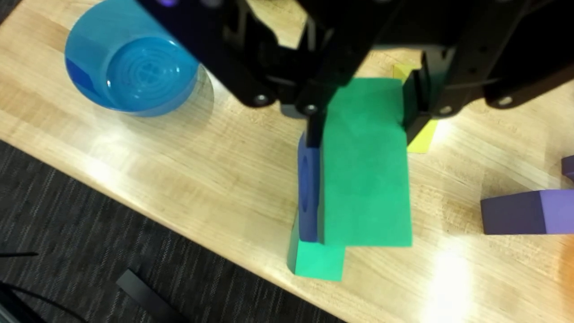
Prompt: how far point <524, 205> from point <292, 231>
[inches]
Response: 8 inches.

Prompt: Find the distance between point <292, 231> and the camera. [inches]
Response: 13 inches.

Prompt: What depth would a depth sensor at the camera report for point <524, 205>? [inches]
Response: 11 inches.

Prompt: I need to know if point <507, 220> is closer than 20 inches to the camera. Answer yes or no.
Response: Yes.

